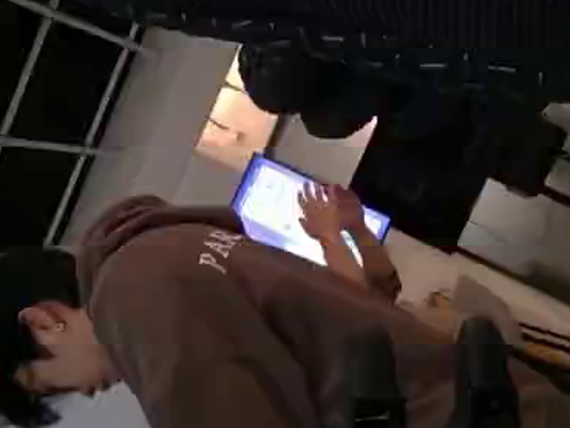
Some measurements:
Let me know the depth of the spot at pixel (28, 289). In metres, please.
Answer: 0.800 metres
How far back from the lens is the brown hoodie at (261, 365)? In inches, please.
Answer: 20.5 inches
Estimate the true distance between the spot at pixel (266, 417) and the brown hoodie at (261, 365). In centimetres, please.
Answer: 4.5 centimetres
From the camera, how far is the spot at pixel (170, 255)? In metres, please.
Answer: 0.587 metres
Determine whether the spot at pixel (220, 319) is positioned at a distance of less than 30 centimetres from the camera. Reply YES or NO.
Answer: NO
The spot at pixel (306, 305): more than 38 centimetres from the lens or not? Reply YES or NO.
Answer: YES
